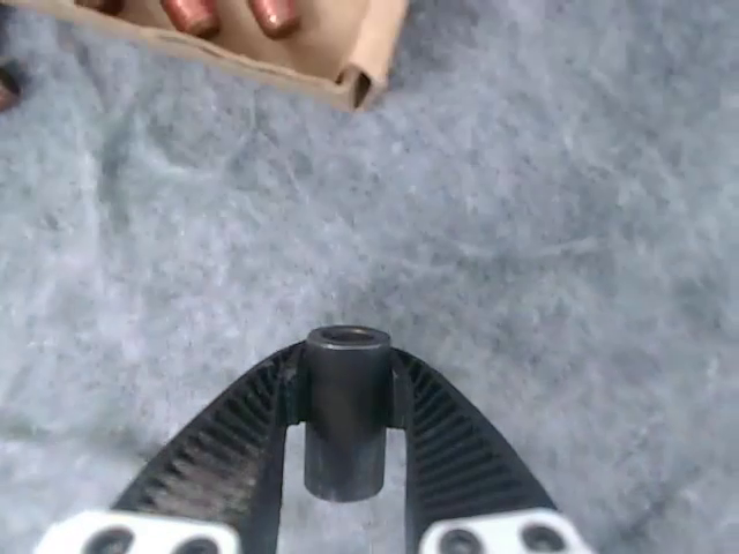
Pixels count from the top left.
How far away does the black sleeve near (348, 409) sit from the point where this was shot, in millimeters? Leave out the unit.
111
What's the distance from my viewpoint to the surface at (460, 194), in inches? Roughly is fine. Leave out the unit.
5
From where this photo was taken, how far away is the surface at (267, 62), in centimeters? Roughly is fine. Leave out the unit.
12
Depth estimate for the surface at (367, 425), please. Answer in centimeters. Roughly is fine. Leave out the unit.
11
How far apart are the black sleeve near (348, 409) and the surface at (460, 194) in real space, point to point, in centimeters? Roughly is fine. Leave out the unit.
6
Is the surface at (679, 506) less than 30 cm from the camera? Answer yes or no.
Yes
